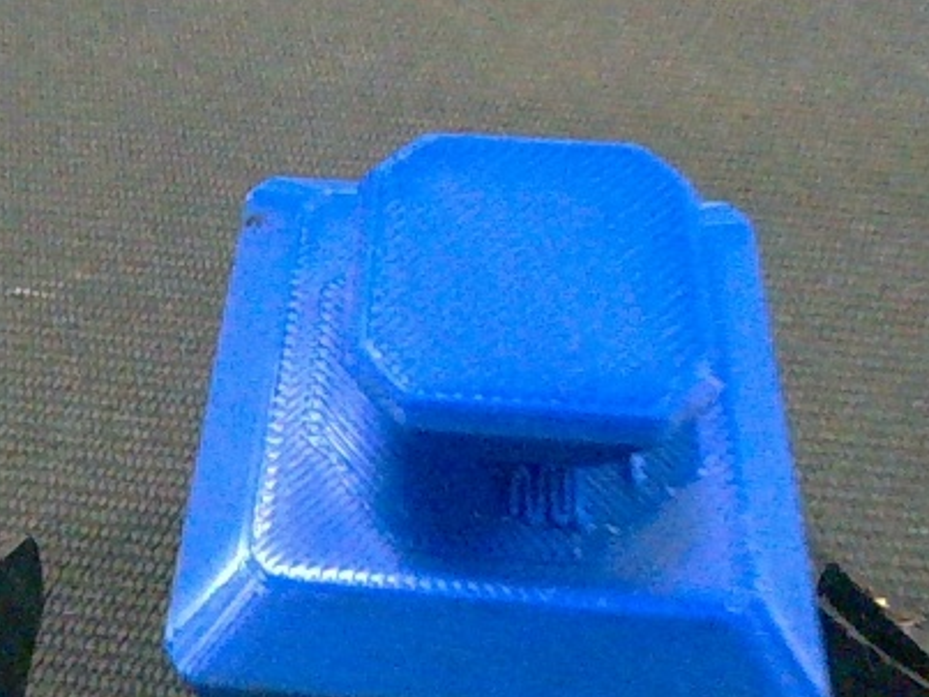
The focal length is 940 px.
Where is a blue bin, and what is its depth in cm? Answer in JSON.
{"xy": [492, 564], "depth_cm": 6.6}
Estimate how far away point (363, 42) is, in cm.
19.5
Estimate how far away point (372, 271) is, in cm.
6.4
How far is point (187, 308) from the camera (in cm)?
15.7
